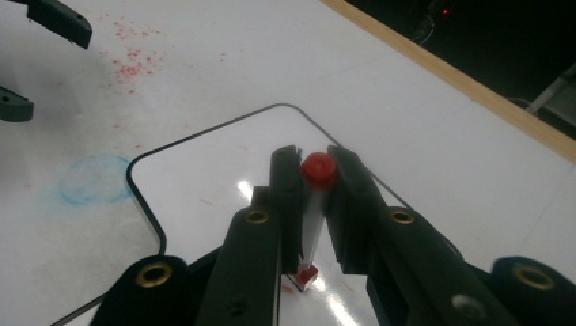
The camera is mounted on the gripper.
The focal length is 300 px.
(1) Say whether the point at <90, 179> is located less than 260 mm from the camera that shot this. Write 1 for yes and 0 for no.
Solution: 1
(2) Check whether the distance from the camera to the point at <425, 109> exceeds 100 mm. Write 1 for yes and 0 for no.
Solution: 1
(3) Can you tell how far the white red-capped marker near <313, 219> is from the camera? (in millimeters) No need to be exact. Number only.
Solution: 100
(4) What depth would a depth sensor at the camera report for the point at <299, 128>? (in millimeters) No need to be exact. Number only.
Solution: 267
(5) Determine whether the point at <393, 44> is located at a distance greater than 800 mm from the camera. Write 1 for yes and 0 for no.
Solution: 0
(6) How far back from the lens is the point at <231, 277>? (in millimeters) No need to be exact. Number only.
Solution: 54
(7) I need the actual distance from the white red-capped marker near <313, 219> to the point at <231, 277>, not the on-screen one. (in millimeters) No need to be exact. Number only.
Solution: 49
(8) Depth reading at the point at <36, 243>? (in millimeters) No need to be exact. Number only.
Solution: 167
